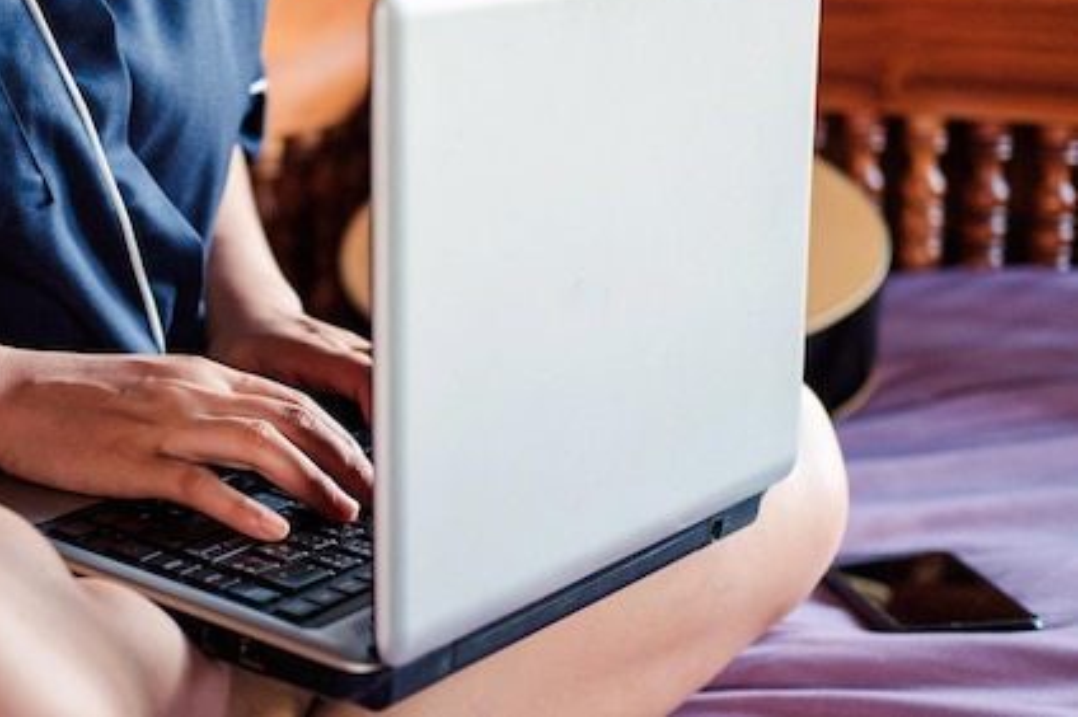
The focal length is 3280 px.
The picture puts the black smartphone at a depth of 6.2 ft.
